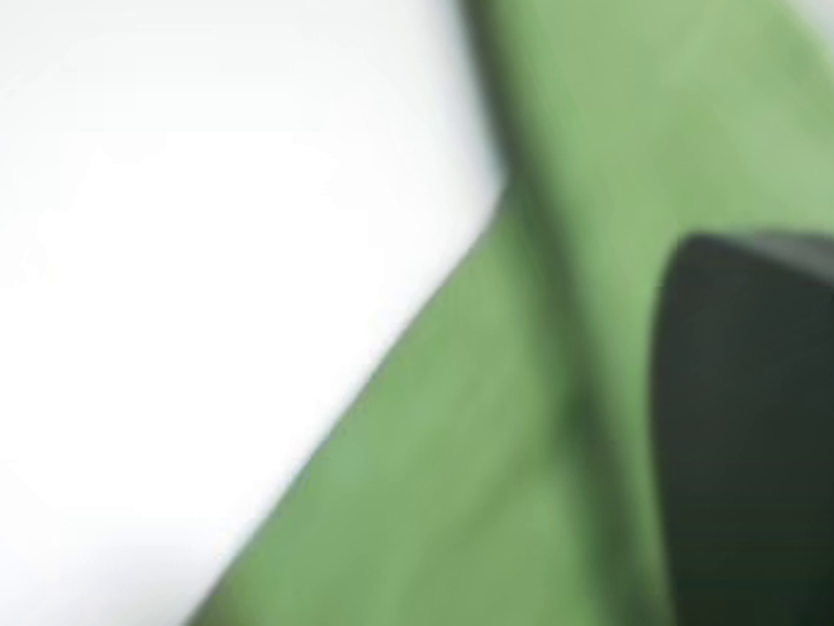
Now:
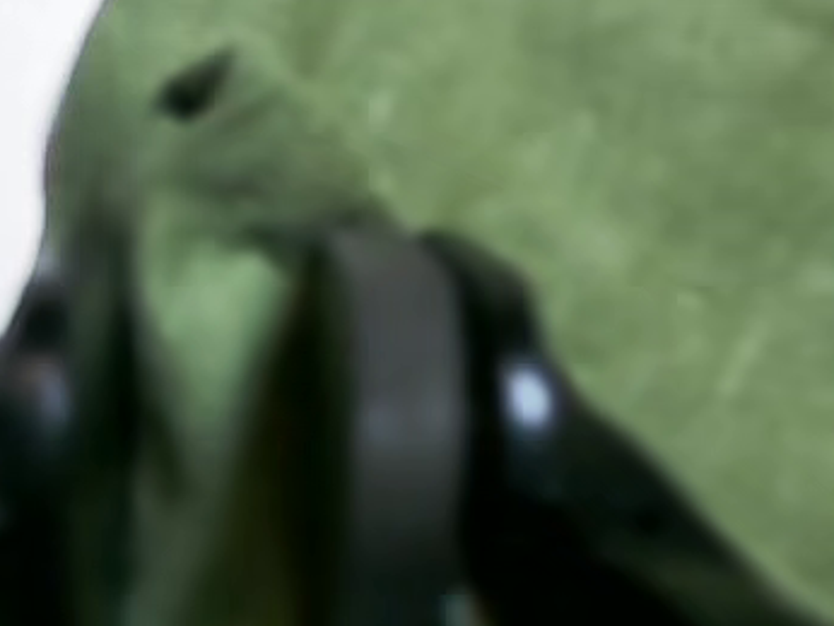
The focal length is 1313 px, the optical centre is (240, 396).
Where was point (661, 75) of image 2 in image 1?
out of view
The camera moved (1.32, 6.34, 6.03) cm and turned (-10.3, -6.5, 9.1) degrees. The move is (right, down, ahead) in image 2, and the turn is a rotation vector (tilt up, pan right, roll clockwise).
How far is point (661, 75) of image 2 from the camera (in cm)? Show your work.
In image 1: out of view, so can't triangulate
Depth by eye ≈ 14.5 cm
